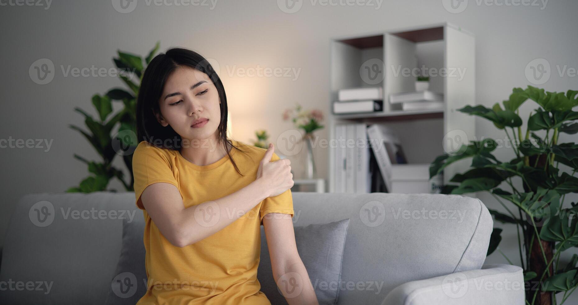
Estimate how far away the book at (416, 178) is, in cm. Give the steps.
Endpoints: (390, 178), (441, 178)
Physical size ≈ 25.3 cm
Size in the image = 441 - 390 = 51 px
Focal length ≈ 510 px
Distance = focal length · physical size / size in the image = 510 · 25.3 / 51 = 253.0 cm
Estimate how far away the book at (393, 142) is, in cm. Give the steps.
Endpoints: (385, 126), (400, 164)
Physical size ≈ 22.0 cm
Size in the image = √((400 - 385)² + (164 - 126)²) = 41 px
Distance = focal length · physical size / size in the image = 510 · 22.0 / 41 = 273.7 cm
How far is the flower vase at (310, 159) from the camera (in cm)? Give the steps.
Endpoints: (308, 135), (312, 178)
Physical size ≈ 26.3 cm
Size in the image = √((312 - 308)² + (178 - 135)²) = 43 px
Distance = focal length · physical size / size in the image = 510 · 26.3 / 43 = 311.9 cm
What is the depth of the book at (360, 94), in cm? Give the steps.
Endpoints: (337, 95), (382, 93)
Physical size ≈ 23.6 cm
Size in the image = √((382 - 337)² + (95 - 93)²) = 45 px
Distance = focal length · physical size / size in the image = 510 · 23.6 / 45 = 267.5 cm
